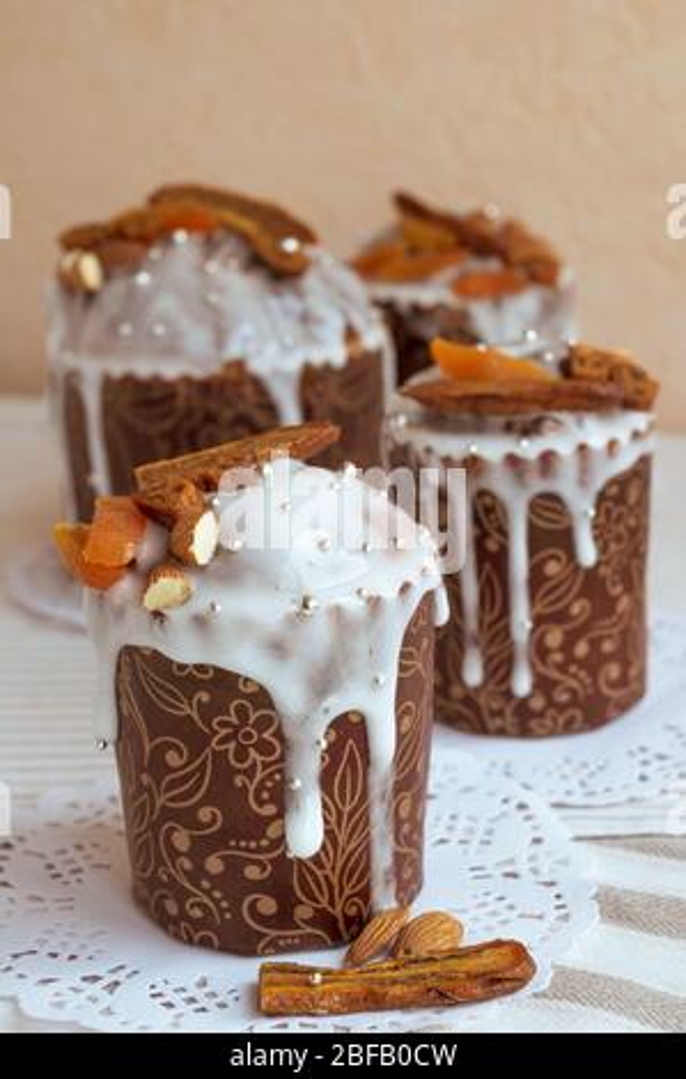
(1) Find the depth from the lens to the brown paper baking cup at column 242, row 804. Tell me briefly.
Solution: Its depth is about 767 mm.
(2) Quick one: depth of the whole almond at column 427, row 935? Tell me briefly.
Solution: It's about 767 mm away.
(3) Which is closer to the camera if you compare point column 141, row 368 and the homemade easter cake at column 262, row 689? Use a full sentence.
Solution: It looks like the homemade easter cake at column 262, row 689 is nearer.
